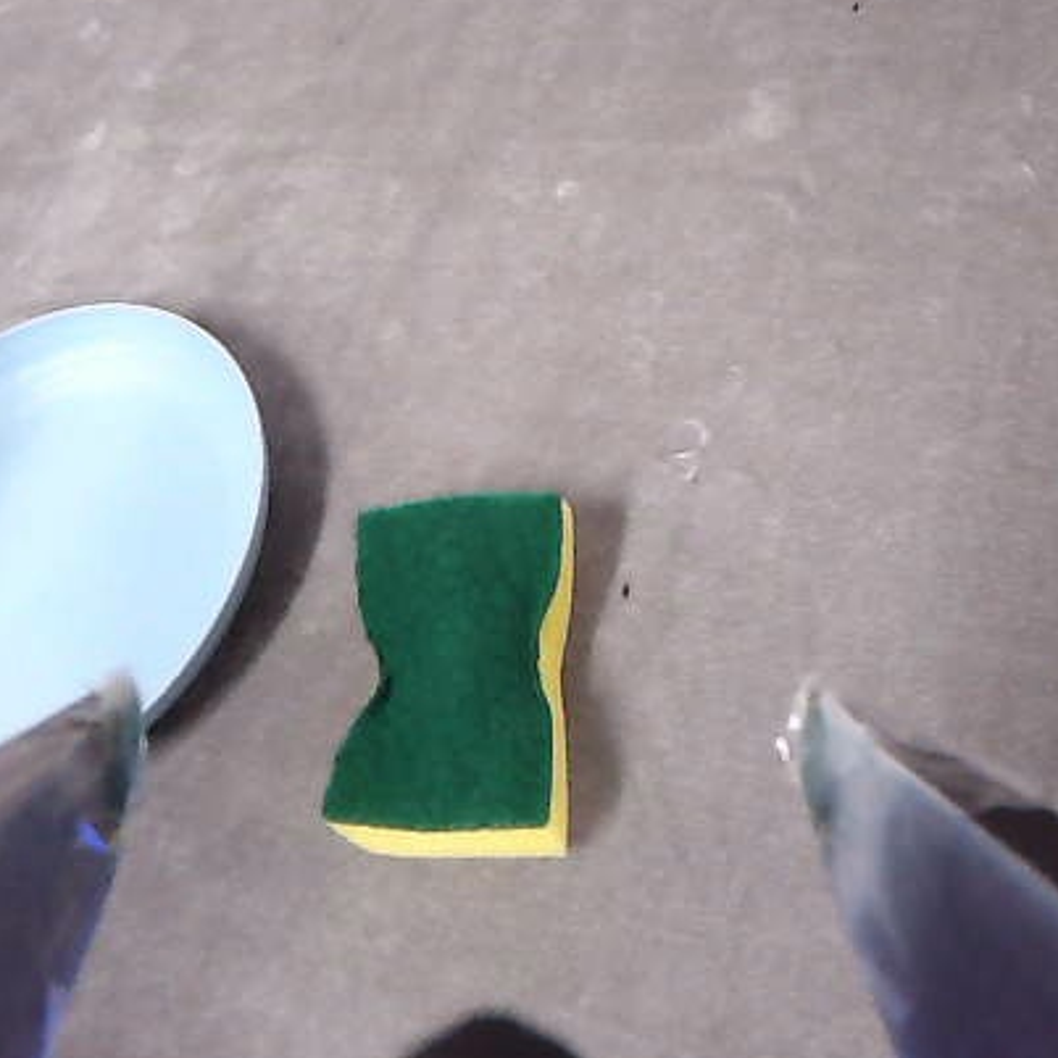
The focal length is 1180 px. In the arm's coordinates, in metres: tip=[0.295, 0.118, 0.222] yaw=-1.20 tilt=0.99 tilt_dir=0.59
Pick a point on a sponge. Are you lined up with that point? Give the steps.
Sponge: at (456, 756)
Where the gripper would land if it went straight down: (728, 1024)
Offset right in the image ~ -0.061 m
Offset up in the image ~ 0.063 m
Image right, in the arm's axes = (cos(yaw), sin(yaw)) = (cos(-1.20), sin(-1.20)) = (0.362, -0.932)
Image up, in the arm's axes = (-sin(yaw), cos(yaw)) = (0.932, 0.362)
Move = offset right * image right + offset up * image up = -0.061 * (0.362, -0.932) + 0.063 * (0.932, 0.362) = (0.037, 0.080) m
Goal = tip + move = (0.295, 0.118) + (0.037, 0.080) = (0.332, 0.198) m
Length of the move = sqrt(0.037**2 + 0.080**2) = 0.088 m
Lined up (within 0.02 m)? 0.088 >= 0.02, so no
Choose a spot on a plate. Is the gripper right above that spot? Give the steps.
Plate: at (46, 525)
Where the gripper would land if it went straight down: (728, 1024)
Offset right in the image ~ -0.237 m
Offset up in the image ~ 0.183 m
Image right, in the arm's axes = (cos(yaw), sin(yaw)) = (cos(-1.20), sin(-1.20)) = (0.362, -0.932)
Image up, in the arm's axes = (-sin(yaw), cos(yaw)) = (0.932, 0.362)
Move = offset right * image right + offset up * image up = -0.237 * (0.362, -0.932) + 0.183 * (0.932, 0.362) = (0.085, 0.287) m
Goal = tip + move = (0.295, 0.118) + (0.085, 0.287) = (0.380, 0.405) m
Length of the move = sqrt(0.085**2 + 0.287**2) = 0.299 m
Lined up (within 0.02 m)? 0.299 >= 0.02, so no
